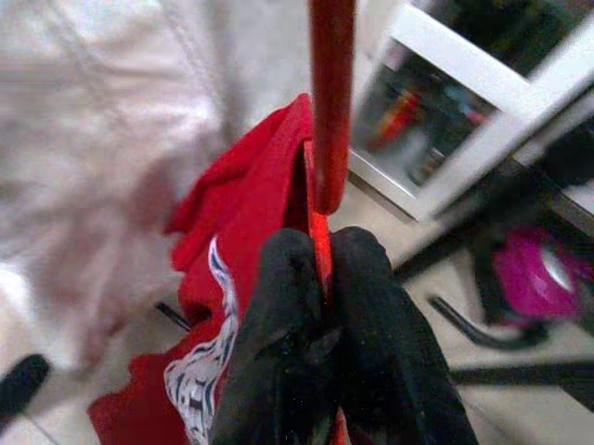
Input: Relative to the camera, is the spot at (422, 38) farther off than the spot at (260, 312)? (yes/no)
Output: yes
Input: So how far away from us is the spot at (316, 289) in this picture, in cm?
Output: 7.2 cm
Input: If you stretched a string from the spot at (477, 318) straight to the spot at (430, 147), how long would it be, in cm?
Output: 43.7 cm
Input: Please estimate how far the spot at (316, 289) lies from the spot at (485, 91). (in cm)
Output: 73.8 cm
